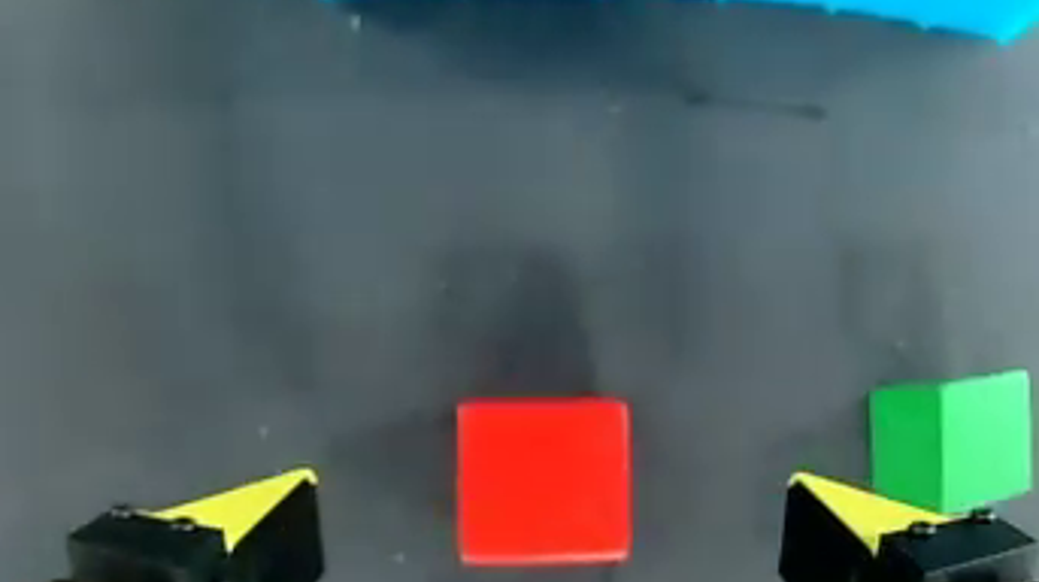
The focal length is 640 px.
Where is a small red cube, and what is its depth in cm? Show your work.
Position in the image: (543, 477)
Edges: (455, 481), (631, 481)
Size in pixels = 631 − 455 = 176 px
Real size ≈ 3.1 cm
Depth = focal length × real size / size in pixels = 640 × 3.1 / 176 = 11.3 cm
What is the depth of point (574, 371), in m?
0.138
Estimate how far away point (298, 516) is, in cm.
9.7
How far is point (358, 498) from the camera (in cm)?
12.8
